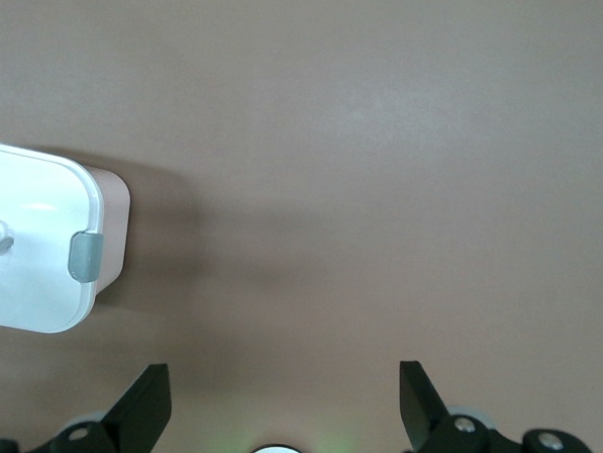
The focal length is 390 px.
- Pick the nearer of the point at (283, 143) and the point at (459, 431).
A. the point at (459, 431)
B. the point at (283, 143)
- A
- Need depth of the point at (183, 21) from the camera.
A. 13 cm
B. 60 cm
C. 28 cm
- B
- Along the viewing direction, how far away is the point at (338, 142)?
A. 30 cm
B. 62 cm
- B
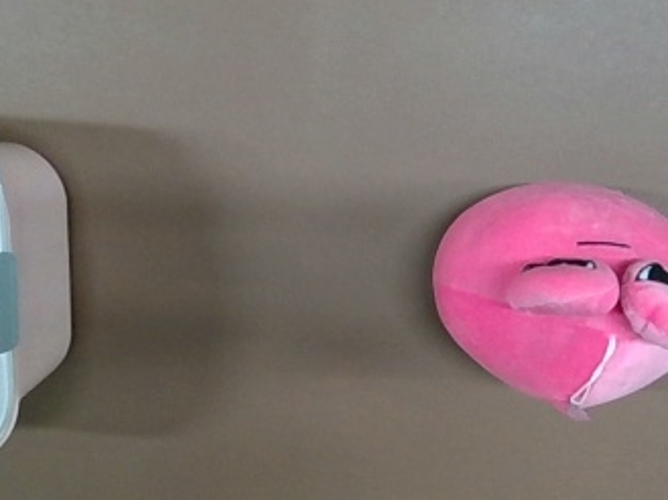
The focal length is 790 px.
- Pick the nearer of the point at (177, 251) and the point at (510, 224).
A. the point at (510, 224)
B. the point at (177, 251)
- A
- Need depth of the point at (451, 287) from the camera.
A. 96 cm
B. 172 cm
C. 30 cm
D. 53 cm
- D
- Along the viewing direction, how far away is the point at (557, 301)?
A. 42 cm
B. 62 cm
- A
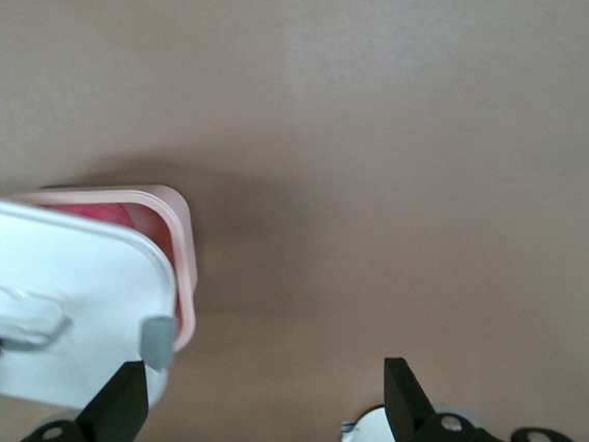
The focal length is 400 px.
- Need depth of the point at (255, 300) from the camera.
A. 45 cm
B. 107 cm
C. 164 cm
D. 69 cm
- D
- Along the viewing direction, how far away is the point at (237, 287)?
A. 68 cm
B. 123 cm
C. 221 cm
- A
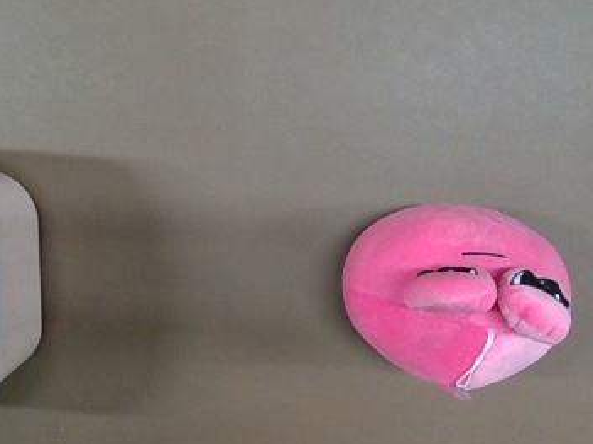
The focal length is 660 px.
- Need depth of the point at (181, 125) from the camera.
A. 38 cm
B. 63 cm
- B
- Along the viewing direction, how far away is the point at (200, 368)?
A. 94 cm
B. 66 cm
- B
